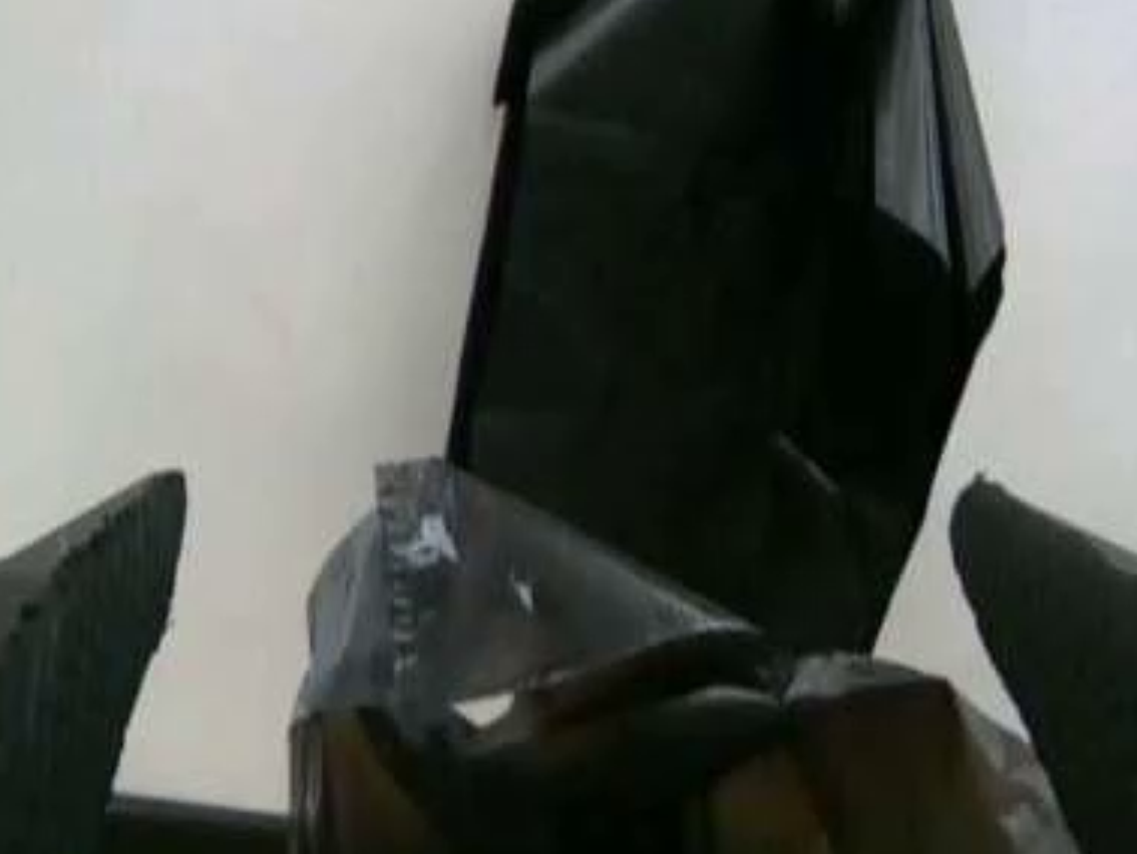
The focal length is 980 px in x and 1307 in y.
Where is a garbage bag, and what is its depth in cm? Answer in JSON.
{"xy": [741, 263], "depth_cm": 53.2}
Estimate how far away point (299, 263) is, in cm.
52.0
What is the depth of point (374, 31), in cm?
48.5
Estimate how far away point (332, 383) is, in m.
0.548
